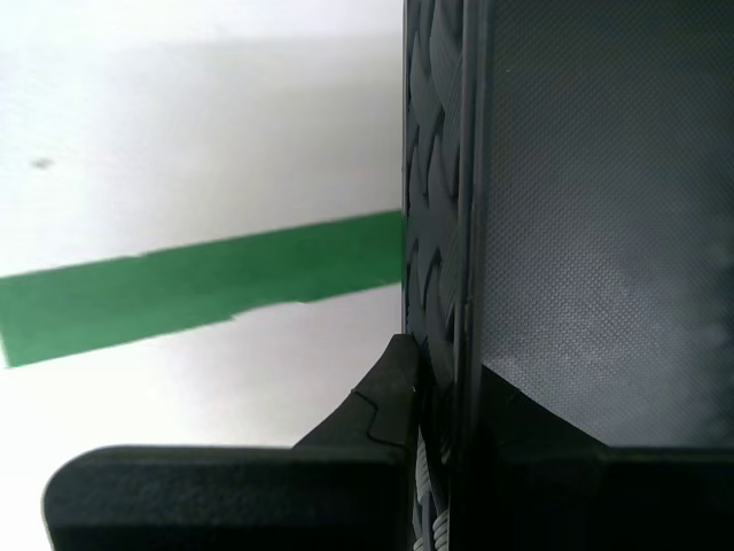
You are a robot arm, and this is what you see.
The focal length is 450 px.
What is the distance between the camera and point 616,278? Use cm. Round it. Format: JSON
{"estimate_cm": 15}
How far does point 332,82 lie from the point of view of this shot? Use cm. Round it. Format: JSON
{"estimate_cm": 14}
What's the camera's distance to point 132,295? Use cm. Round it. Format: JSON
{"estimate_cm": 13}
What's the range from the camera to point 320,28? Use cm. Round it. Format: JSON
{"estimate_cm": 14}
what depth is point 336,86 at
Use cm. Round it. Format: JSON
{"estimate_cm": 14}
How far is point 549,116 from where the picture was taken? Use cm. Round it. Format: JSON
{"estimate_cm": 13}
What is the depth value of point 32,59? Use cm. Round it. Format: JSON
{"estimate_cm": 12}
